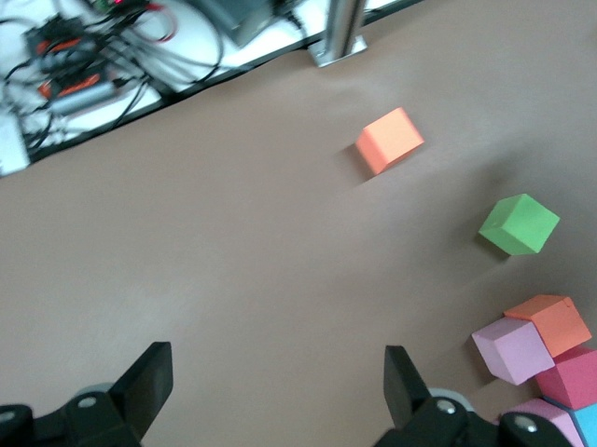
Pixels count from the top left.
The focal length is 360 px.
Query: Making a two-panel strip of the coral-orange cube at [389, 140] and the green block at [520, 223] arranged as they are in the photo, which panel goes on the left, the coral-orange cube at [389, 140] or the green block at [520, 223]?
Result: the coral-orange cube
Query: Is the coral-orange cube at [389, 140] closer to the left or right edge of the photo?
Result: right
